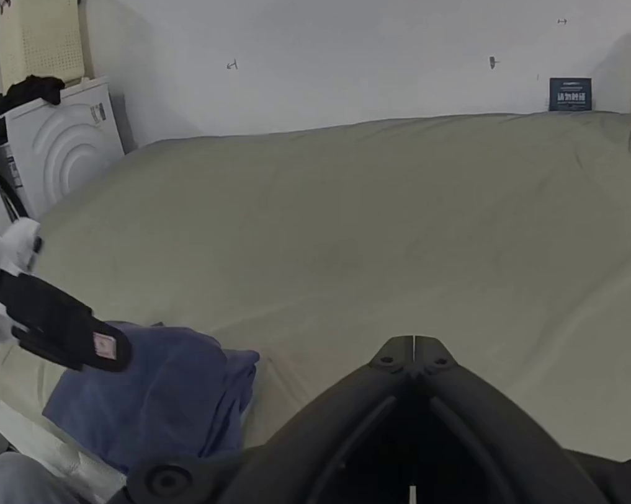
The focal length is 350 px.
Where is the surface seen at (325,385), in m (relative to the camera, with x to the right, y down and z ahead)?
(0.004, 0.129, 0.334)

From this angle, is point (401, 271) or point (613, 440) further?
point (401, 271)

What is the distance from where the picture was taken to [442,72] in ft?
3.433

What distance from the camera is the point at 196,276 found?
1.729ft

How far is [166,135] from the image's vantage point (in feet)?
4.873

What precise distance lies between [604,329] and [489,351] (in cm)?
12.9

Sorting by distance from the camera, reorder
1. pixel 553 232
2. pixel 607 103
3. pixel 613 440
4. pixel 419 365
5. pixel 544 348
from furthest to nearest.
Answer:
pixel 607 103, pixel 553 232, pixel 544 348, pixel 613 440, pixel 419 365

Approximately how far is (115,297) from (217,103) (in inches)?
41.36

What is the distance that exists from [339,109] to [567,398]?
46.77 inches

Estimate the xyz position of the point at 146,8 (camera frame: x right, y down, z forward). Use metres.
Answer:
(-0.804, -0.952, 1.186)

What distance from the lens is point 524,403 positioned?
0.257 metres

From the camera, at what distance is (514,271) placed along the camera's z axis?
0.389m

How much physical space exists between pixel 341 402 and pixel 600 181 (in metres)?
0.679

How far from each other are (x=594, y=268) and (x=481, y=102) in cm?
94.0

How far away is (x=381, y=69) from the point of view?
110.0 centimetres

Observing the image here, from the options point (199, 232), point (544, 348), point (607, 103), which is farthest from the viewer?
point (607, 103)

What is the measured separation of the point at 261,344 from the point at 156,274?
258mm

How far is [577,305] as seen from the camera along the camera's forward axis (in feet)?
1.034

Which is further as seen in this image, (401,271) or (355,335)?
(401,271)

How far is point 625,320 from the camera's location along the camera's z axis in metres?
0.272

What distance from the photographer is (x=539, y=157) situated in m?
0.631

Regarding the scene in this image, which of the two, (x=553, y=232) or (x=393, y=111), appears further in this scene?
(x=393, y=111)

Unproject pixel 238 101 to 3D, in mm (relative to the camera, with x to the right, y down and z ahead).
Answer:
(-329, -571, 1307)
